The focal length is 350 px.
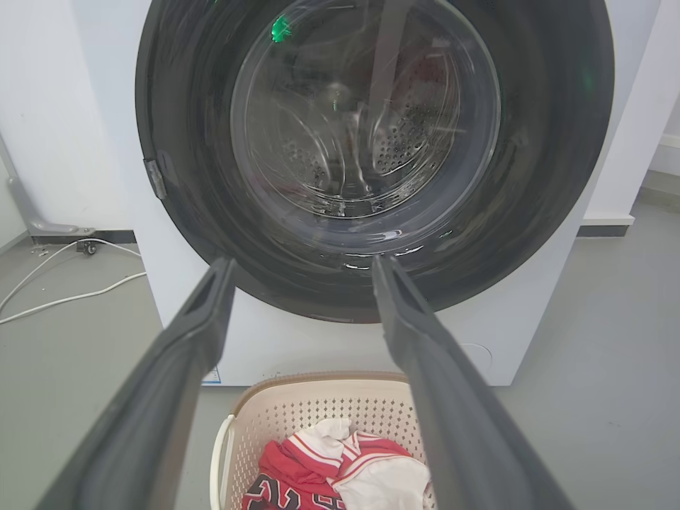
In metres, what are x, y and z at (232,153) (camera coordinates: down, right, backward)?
(-0.126, -0.133, -0.418)

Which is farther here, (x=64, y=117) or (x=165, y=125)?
(x=64, y=117)

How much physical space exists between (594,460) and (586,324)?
0.36m

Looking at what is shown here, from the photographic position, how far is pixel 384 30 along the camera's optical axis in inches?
14.19

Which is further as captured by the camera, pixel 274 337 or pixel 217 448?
pixel 274 337

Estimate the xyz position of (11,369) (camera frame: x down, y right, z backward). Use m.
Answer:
(0.250, -0.708, -0.682)

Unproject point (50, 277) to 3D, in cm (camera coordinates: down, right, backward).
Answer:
(6.8, -86.4, -96.1)

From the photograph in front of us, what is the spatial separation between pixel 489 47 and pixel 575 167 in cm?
15.7

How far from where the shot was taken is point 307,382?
51.5 cm

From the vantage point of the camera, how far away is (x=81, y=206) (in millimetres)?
1045

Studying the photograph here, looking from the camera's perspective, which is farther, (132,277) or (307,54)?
(132,277)

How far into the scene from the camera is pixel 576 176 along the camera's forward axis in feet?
1.26

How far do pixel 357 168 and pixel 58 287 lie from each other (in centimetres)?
96.5

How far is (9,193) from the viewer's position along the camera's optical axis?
37.96 inches

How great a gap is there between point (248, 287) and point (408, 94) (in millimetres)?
313

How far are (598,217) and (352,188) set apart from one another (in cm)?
105.1

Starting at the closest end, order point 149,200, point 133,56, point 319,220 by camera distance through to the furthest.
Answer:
point 133,56
point 149,200
point 319,220

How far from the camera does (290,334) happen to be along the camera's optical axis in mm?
563

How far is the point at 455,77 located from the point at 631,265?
3.273 ft

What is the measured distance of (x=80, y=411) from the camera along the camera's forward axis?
0.61 metres

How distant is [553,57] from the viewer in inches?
13.04

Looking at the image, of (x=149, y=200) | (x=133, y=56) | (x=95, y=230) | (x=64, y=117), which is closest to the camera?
(x=133, y=56)

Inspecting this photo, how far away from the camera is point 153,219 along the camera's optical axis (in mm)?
442
